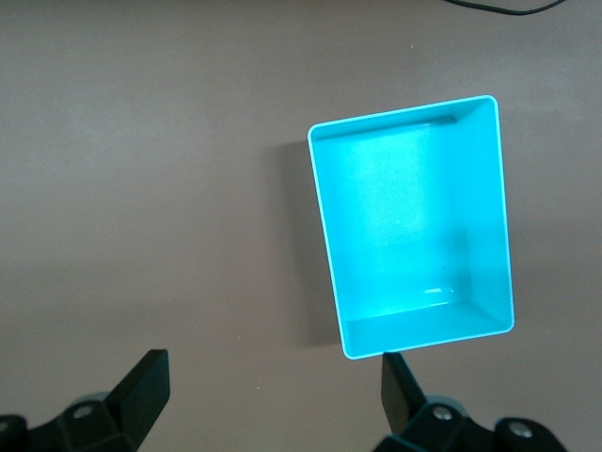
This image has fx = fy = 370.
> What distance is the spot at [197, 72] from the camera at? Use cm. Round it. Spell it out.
fifty-four centimetres
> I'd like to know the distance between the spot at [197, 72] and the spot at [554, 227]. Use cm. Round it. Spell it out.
sixty-one centimetres
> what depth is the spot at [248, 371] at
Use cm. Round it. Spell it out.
sixty-one centimetres
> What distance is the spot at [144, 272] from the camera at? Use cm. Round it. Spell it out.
fifty-eight centimetres
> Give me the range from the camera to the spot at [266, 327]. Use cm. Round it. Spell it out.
sixty centimetres
